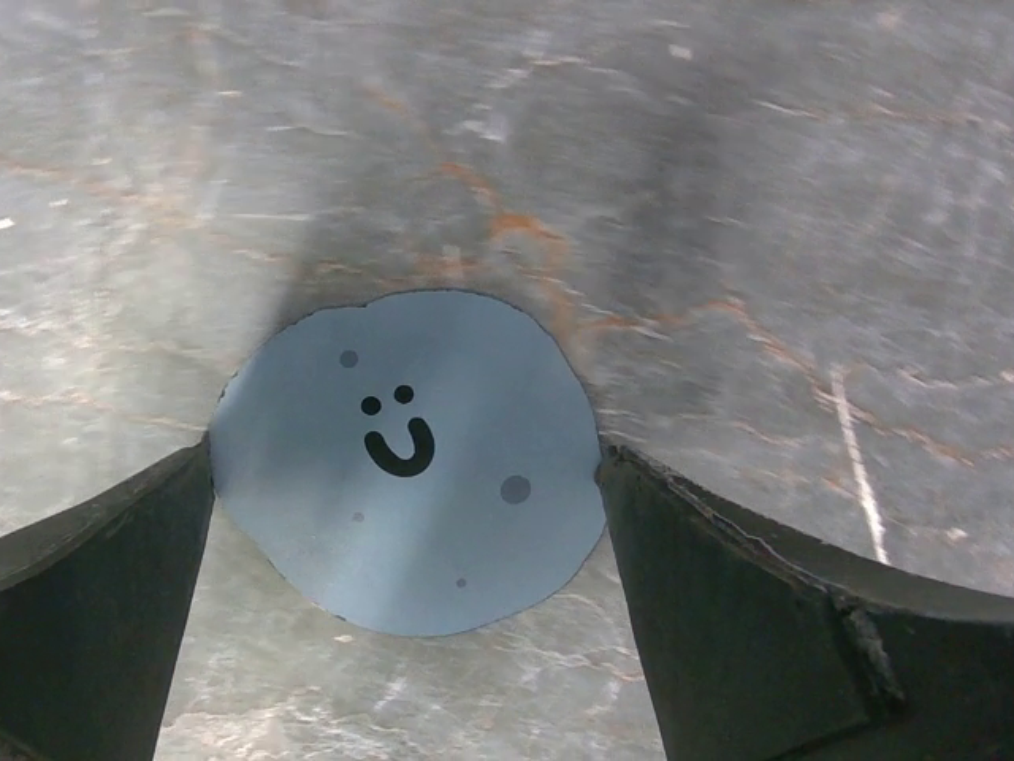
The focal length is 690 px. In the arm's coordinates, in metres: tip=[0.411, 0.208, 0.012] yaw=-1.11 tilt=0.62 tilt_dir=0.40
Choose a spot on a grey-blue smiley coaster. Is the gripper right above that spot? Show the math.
Grey-blue smiley coaster: pixel (444, 541)
Going straight down, the gripper lands at: (405, 456)
Error right in the image ≈ 0.009 m
Error up in the image ≈ -0.021 m
Image right, in the arm's axes = (cos(yaw), sin(yaw)) = (cos(-1.11), sin(-1.11)) = (0.445, -0.896)
Image up, in the arm's axes = (-sin(yaw), cos(yaw)) = (0.896, 0.445)
Move = error right × image right + error up × image up = 0.009 × (0.445, -0.896) + (-0.021) × (0.896, 0.445) = (-0.015, -0.017) m
New position = tip + move = (0.411, 0.208) + (-0.015, -0.017) = (0.396, 0.191) m
Distance to move = √((-0.015)² + (-0.017)²) = 0.023 m
Lined up (within 0.02 m)? 0.023 ≥ 0.02, so no
